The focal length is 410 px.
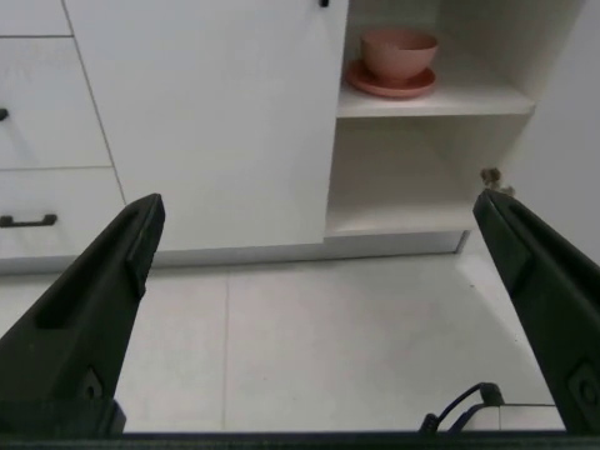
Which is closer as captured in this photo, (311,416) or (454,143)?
(311,416)

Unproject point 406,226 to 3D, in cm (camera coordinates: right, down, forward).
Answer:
(23.7, 0.6, 91.3)

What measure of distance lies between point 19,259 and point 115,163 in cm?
37.3

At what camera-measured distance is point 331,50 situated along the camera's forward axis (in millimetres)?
613

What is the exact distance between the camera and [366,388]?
2.470ft

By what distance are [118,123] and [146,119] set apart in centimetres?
4.7

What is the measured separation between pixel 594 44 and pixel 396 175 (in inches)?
18.29

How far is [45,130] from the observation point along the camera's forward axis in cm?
65.7

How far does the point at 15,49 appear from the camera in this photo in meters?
0.580

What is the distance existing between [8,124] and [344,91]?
55.6 centimetres

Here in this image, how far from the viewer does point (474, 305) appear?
89.2 cm

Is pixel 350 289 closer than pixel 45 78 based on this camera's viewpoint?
No

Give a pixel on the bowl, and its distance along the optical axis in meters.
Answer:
[398, 53], 0.724 meters

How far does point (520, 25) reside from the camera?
30.56 inches

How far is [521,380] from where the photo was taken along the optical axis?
776mm

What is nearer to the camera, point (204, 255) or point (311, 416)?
point (311, 416)

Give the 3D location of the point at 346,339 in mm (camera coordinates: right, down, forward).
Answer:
(95, 230, 823)

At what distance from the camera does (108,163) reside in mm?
701
